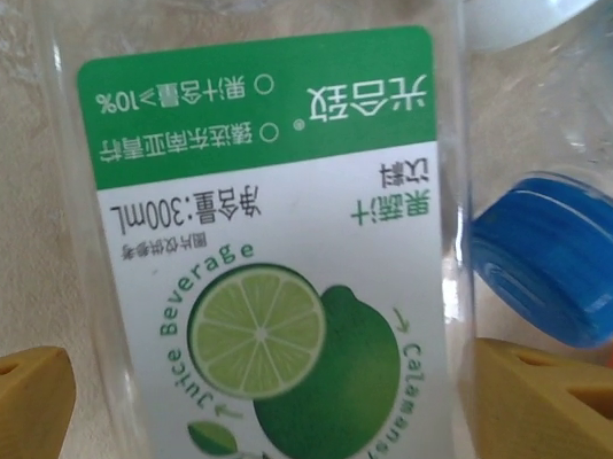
- Which direction, left or right in the image, do you nudge the lime label near (263,212) to move it farther from the blue cap near (556,258)?
[a] right
[b] left
- b
- To swap the blue cap near (556,258) and the lime label near (263,212), which way should someone at the camera slide the lime label near (263,212), left or right?
[a] left
[b] right
- b
